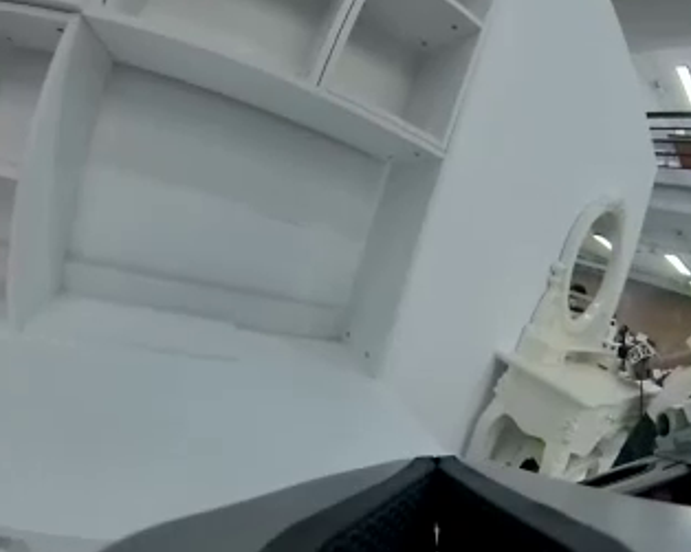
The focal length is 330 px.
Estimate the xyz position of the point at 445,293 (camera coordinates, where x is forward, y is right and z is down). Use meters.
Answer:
(1.036, 0.319, 0.056)

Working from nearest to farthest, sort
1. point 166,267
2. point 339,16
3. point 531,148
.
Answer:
point 339,16 < point 166,267 < point 531,148

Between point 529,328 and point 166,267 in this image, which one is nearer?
point 166,267

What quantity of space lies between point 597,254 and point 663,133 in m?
3.58

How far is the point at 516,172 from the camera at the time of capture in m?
1.02

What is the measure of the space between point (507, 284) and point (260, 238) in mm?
884

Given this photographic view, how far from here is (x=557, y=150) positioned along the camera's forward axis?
3.529 ft

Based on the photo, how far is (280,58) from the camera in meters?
0.70

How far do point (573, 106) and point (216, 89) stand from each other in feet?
4.14

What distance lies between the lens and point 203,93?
2.219 ft

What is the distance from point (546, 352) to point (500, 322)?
0.813ft

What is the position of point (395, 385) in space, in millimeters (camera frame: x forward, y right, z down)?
(1044, 152, 360)

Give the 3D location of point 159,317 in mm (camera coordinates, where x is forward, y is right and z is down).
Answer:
(712, -407, 86)

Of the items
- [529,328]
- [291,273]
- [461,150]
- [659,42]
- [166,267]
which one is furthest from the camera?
[659,42]

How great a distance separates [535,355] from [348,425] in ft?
3.32

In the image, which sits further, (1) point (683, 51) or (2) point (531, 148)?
(1) point (683, 51)

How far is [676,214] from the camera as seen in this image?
8.717 feet

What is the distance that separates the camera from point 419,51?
78.3 cm

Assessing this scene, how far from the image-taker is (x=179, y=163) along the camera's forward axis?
69.8cm

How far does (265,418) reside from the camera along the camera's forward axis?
19.26 inches

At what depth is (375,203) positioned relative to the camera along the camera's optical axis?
87.1cm

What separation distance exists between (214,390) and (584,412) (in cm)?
106.8
